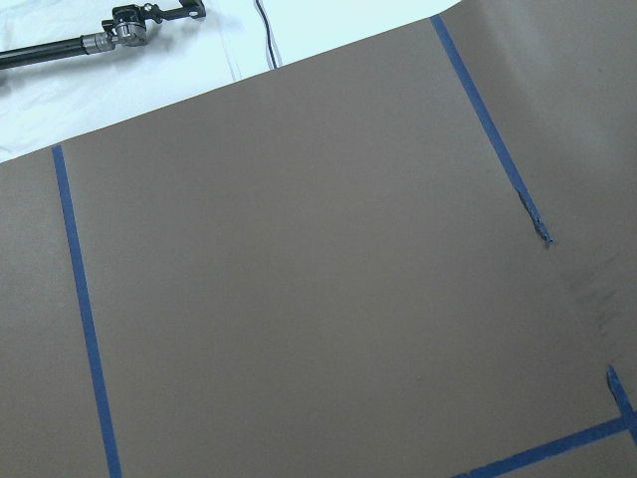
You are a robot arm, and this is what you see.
Relative to the camera, the point at (603, 249) sits at a depth of 39.4 centimeters.
Looking through the camera, the point at (478, 47) is about 45.5 centimeters away.
The camera is separated from the point at (470, 439) by 36.4 centimeters.
